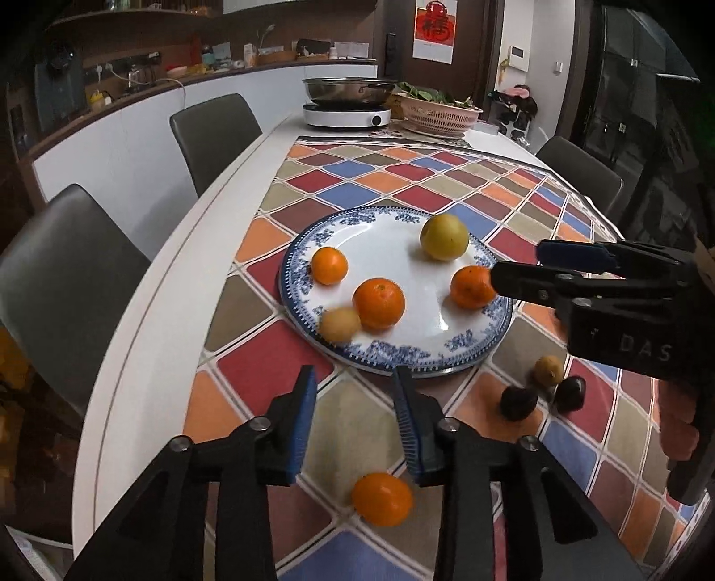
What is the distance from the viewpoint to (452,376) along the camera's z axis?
19.3 cm

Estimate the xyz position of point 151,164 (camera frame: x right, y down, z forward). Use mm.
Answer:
(-738, -509, 699)

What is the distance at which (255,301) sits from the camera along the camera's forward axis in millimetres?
235

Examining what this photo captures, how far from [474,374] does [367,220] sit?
0.204 meters

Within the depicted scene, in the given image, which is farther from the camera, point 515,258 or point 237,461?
point 515,258

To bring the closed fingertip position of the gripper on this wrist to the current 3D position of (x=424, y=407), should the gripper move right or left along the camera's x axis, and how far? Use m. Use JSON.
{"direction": "right", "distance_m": 0.024}

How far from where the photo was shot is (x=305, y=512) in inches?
5.06

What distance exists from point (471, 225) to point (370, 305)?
0.725 ft

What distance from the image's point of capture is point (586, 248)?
0.123 metres

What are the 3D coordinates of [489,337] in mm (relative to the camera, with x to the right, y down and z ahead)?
(109, 26, 200)

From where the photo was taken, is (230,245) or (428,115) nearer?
(230,245)

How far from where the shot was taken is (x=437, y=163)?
48.2 cm

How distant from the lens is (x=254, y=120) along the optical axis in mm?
752

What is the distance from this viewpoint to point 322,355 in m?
0.203

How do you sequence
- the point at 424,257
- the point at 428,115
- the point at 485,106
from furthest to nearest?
1. the point at 485,106
2. the point at 428,115
3. the point at 424,257

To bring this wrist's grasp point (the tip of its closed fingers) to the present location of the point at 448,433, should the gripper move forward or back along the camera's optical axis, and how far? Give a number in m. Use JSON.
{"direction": "back", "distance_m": 0.059}

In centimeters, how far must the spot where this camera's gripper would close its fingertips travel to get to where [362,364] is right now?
5.3

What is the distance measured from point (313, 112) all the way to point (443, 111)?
0.334 m

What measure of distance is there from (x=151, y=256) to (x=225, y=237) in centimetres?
78.7

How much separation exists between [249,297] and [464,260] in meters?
0.217

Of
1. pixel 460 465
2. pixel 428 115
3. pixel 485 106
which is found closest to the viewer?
pixel 460 465

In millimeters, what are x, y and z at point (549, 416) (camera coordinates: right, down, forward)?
(156, 90, 165)

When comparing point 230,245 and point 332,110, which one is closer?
point 230,245

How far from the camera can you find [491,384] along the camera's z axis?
187 millimetres

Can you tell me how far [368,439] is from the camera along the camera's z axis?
0.532 ft

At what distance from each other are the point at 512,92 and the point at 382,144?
1861 millimetres

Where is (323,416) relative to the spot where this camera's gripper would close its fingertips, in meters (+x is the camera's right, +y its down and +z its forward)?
(-0.020, 0.040, 0.041)
